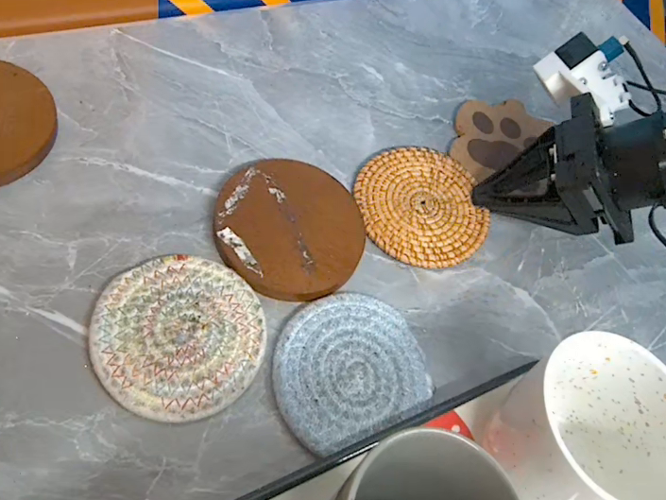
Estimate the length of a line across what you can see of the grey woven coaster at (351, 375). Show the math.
True size ~ 10.3 cm
Edges: (275, 400), (412, 333)
Apparent size = sqrt((412 - 275)**2 + (400 - 333)**2) = 153 px
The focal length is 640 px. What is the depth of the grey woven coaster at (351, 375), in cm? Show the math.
Depth = focal length * true size / apparent size = 640 * 10.3 / 153 = 43.1 cm
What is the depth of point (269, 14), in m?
0.600
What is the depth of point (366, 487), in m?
0.315
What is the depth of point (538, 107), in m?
0.612
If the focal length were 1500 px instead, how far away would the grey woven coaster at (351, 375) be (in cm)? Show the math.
Depth = focal length * true size / apparent size = 1500 * 10.3 / 153 = 101.0 cm
